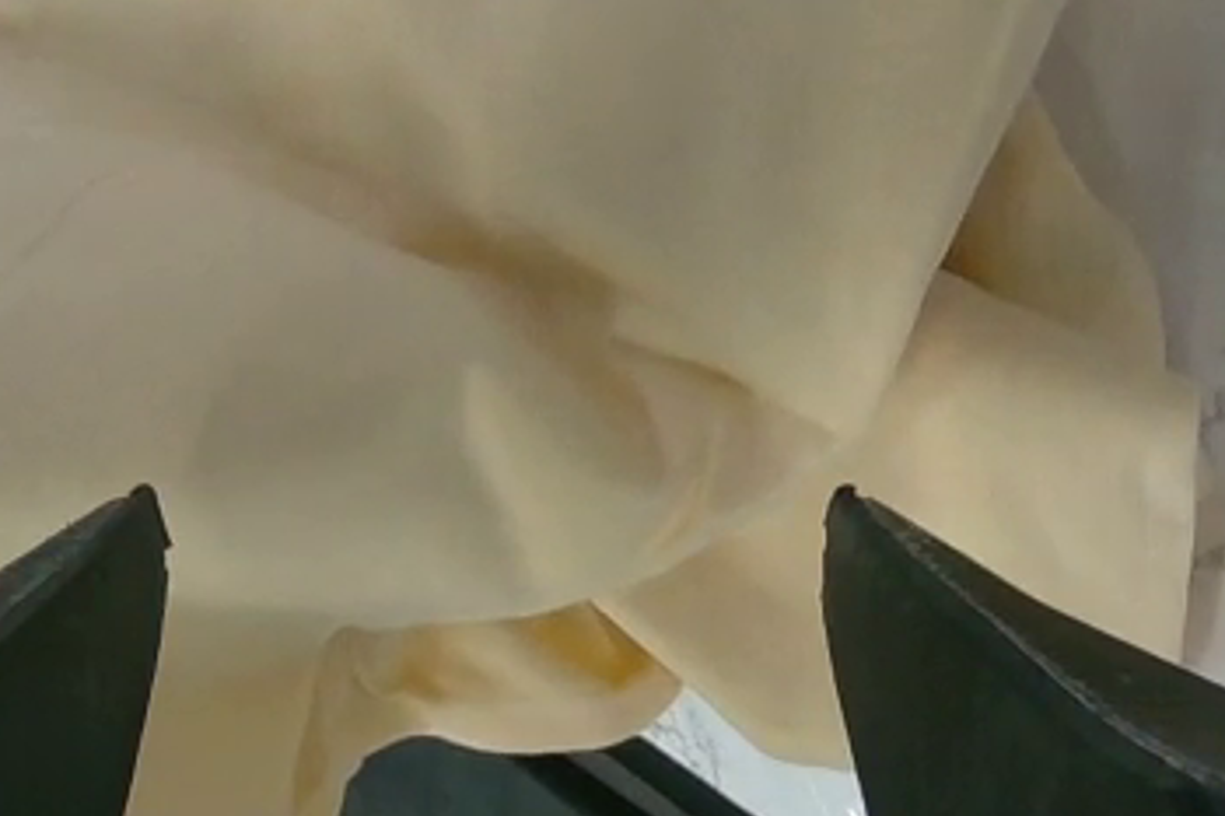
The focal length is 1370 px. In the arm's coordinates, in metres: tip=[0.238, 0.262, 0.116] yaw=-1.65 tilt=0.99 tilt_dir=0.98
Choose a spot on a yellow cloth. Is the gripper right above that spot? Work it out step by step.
Yellow cloth: pixel (432, 148)
Going straight down, the gripper lands at: (816, 388)
Error right in the picture ≈ -0.060 m
Error up in the picture ≈ 0.021 m
Picture right, in the arm's axes = (cos(yaw), sin(yaw)) = (cos(-1.65), sin(-1.65)) = (-0.079, -0.997)
Picture up, in the arm's axes = (-sin(yaw), cos(yaw)) = (0.997, -0.079)
Move = error right × picture right + error up × picture up = -0.060 × (-0.079, -0.997) + 0.021 × (0.997, -0.079) = (0.026, 0.058) m
Target = tip + move = (0.238, 0.262) + (0.026, 0.058) = (0.264, 0.320) m
Length of the move = √(0.026² + 0.058²) = 0.064 m
Lined up (within 0.02 m)? 0.064 ≥ 0.02, so no
